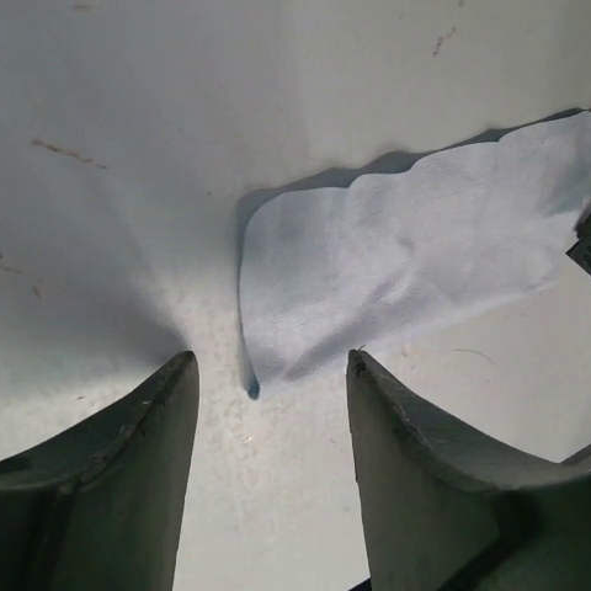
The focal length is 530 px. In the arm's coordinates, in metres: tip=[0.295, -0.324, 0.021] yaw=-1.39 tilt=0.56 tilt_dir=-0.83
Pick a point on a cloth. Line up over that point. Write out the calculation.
Cloth: at (379, 259)
Where the gripper would land: (251, 336)
Offset right in the image ≈ 0.044 m
Offset up in the image ≈ 0.015 m
Image right, in the arm's axes = (cos(yaw), sin(yaw)) = (cos(-1.39), sin(-1.39)) = (0.180, -0.984)
Image up, in the arm's axes = (-sin(yaw), cos(yaw)) = (0.984, 0.180)
Move = offset right · image right + offset up · image up = 0.044 · (0.180, -0.984) + 0.015 · (0.984, 0.180) = (0.023, -0.041) m
Goal = tip + move = (0.295, -0.324) + (0.023, -0.041) = (0.318, -0.365) m
Length of the move = √(0.023² + (-0.041)²) = 0.047 m
Lined up already (within 0.02 m)? 0.047 ≥ 0.02, so no
